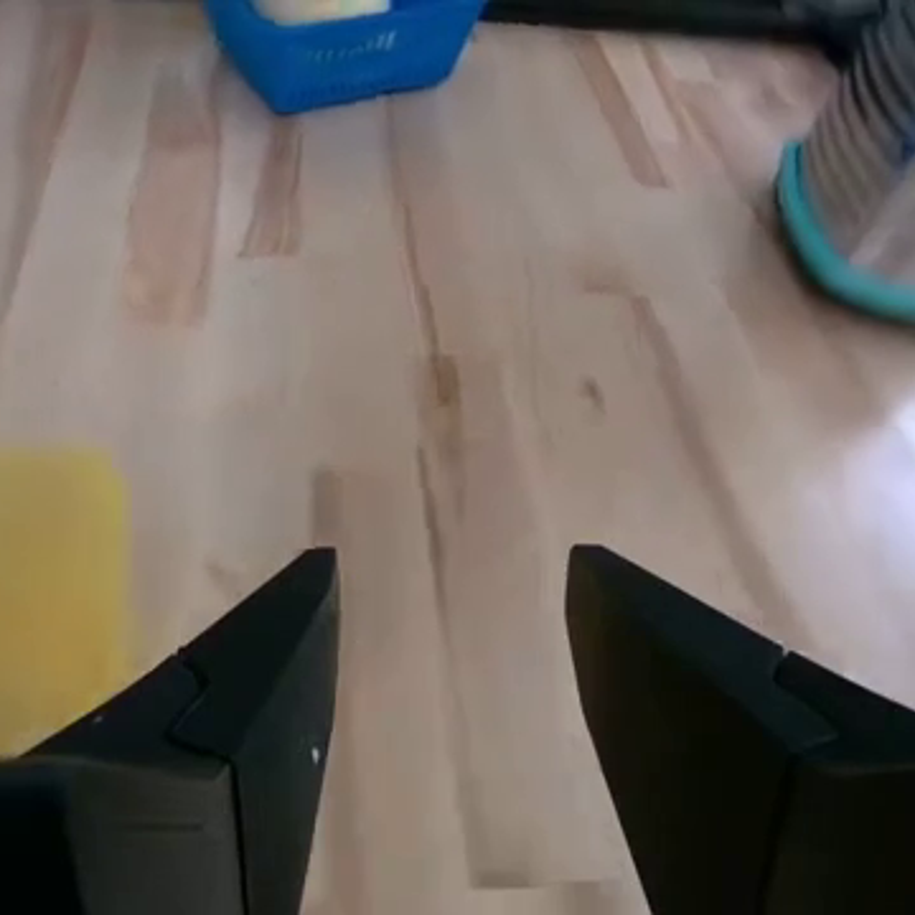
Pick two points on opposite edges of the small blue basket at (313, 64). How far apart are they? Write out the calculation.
Real size ≈ 14.0 cm
Opposite edges: (230, 57), (458, 57)
Size in the image = 458 - 230 = 228 px
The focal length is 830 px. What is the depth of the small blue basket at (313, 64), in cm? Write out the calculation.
Distance = focal length × real size / size in the image = 830 × 14.0 / 228 = 51.0 cm
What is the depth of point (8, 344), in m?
0.352
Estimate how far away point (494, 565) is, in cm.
31.1
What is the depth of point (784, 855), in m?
0.060
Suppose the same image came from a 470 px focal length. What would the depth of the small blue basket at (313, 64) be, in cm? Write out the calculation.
Distance = focal length × real size / size in the image = 470 × 14.0 / 228 = 28.9 cm
